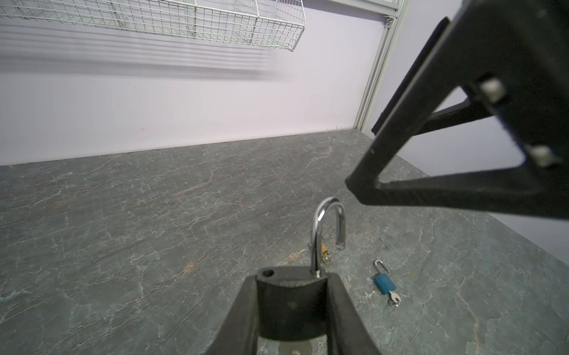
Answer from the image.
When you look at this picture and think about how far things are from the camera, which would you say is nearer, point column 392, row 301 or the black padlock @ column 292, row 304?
The black padlock @ column 292, row 304.
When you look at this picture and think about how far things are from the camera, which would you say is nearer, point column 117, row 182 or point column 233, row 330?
Point column 233, row 330.
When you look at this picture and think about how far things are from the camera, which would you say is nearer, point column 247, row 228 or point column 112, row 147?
Point column 247, row 228.
